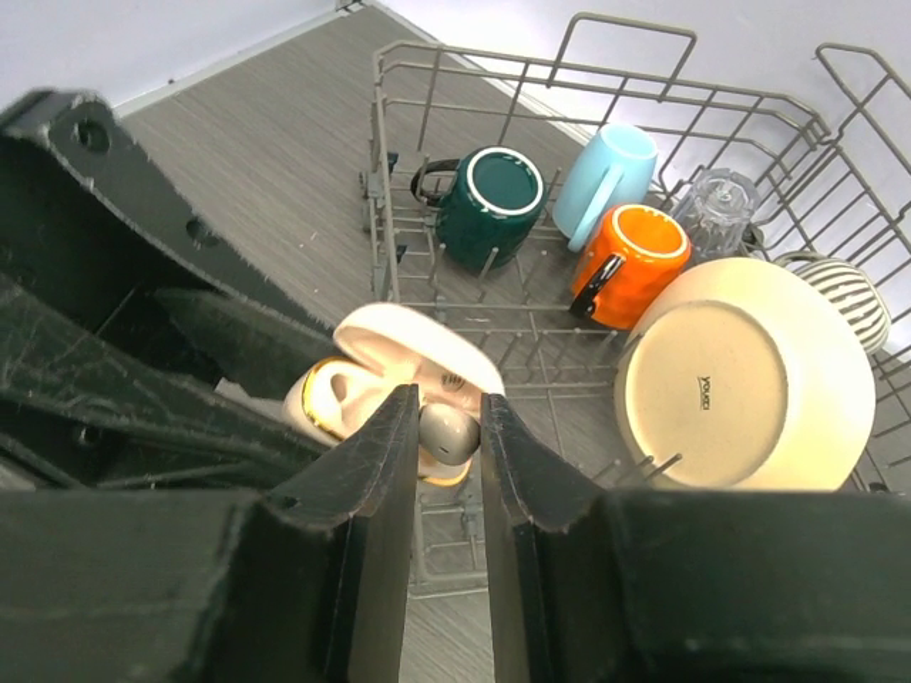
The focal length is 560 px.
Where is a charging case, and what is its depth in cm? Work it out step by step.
Position in the image: (396, 347)
Edge pixels: (296, 383), (481, 352)
Apparent size = √((481 - 296)² + (383 - 352)²) = 188 px
Actual size ≈ 5.1 cm
Distance from the camera = focal length · actual size / apparent size = 560 · 5.1 / 188 = 15.2 cm
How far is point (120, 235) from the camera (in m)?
0.141
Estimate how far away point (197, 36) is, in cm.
67.8
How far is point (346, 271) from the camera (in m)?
0.547
